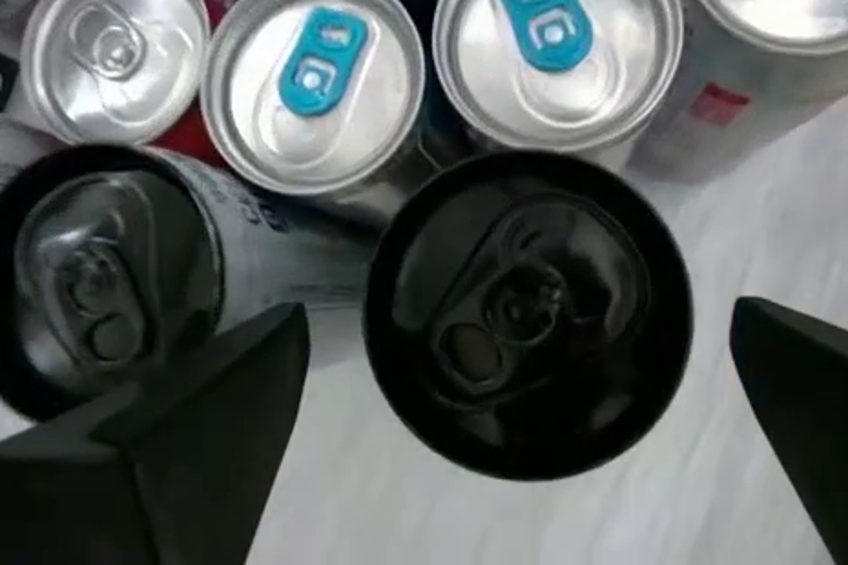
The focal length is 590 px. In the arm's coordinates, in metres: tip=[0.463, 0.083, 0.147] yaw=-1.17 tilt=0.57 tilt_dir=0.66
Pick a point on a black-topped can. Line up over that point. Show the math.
Black-topped can: at (527, 314)
Going straight down, the gripper lands at: (519, 337)
Gap right in the image ≈ 0.002 m
Gap up in the image ≈ 0.004 m
Image right, in the arm's axes = (cos(yaw), sin(yaw)) = (cos(-1.17), sin(-1.17)) = (0.390, -0.921)
Image up, in the arm's axes = (-sin(yaw), cos(yaw)) = (0.921, 0.390)
Move = gap right × image right + gap up × image up = 0.002 × (0.390, -0.921) + 0.004 × (0.921, 0.390) = (0.004, 0.000) m
Goal = tip + move = (0.463, 0.083) + (0.004, 0.000) = (0.467, 0.083) m
Length of the move = √(0.004² + 0.000²) = 0.004 m
Lined up to begin with (within 0.02 m)? 0.004 < 0.02, so yes
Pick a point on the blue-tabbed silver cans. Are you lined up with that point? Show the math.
Blue-tabbed silver cans: at (557, 30)
Going straight down, the gripper lands at: (519, 337)
Gap right in the image ≈ 0.009 m
Gap up in the image ≈ 0.064 m
Image right, in the arm's axes = (cos(yaw), sin(yaw)) = (cos(-1.17), sin(-1.17)) = (0.390, -0.921)
Image up, in the arm's axes = (-sin(yaw), cos(yaw)) = (0.921, 0.390)
Move = gap right × image right + gap up × image up = 0.009 × (0.390, -0.921) + 0.064 × (0.921, 0.390) = (0.062, 0.017) m
Goal = tip + move = (0.463, 0.083) + (0.062, 0.017) = (0.525, 0.100) m
Length of the move = √(0.062² + 0.017²) = 0.064 m
Lined up (within 0.02 m)? 0.064 ≥ 0.02, so no
